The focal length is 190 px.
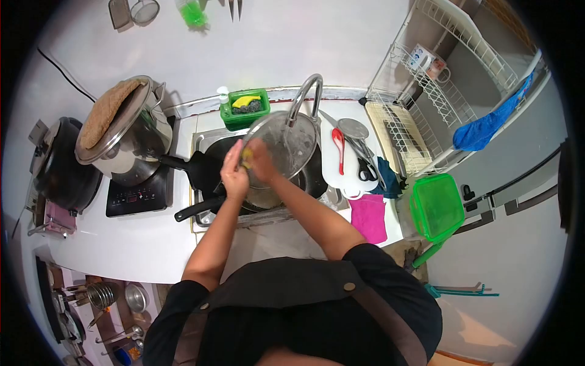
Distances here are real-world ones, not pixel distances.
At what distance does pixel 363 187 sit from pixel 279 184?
0.914 feet

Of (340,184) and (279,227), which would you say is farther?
(340,184)

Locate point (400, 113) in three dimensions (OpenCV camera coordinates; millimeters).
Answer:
(535, -336, 713)

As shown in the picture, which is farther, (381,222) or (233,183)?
(381,222)

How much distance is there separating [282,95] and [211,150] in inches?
12.59

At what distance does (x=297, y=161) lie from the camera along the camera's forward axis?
58.2 centimetres

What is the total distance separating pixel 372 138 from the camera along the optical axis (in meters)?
0.619

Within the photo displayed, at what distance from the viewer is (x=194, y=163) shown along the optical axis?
0.531m

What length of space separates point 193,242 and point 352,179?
50.6cm

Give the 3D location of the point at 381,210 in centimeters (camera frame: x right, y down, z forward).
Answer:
(29.7, 8.2, 53.2)

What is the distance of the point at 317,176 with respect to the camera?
696 millimetres

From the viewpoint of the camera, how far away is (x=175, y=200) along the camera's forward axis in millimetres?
500

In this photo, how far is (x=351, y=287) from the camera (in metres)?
0.211

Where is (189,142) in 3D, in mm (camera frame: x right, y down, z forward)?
(-342, -148, 576)

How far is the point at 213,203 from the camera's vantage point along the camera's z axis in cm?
53.8

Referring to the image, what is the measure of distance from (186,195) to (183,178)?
0.190 feet

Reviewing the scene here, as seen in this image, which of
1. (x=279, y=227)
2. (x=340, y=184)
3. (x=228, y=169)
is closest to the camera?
(x=228, y=169)

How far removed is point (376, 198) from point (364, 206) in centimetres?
6.0

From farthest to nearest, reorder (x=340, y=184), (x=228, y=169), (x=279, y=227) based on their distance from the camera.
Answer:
(x=340, y=184), (x=279, y=227), (x=228, y=169)

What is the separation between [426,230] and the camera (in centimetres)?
37.9

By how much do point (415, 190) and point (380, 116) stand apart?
401 millimetres

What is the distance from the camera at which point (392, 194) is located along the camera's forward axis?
555 mm

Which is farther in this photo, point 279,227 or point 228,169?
point 279,227
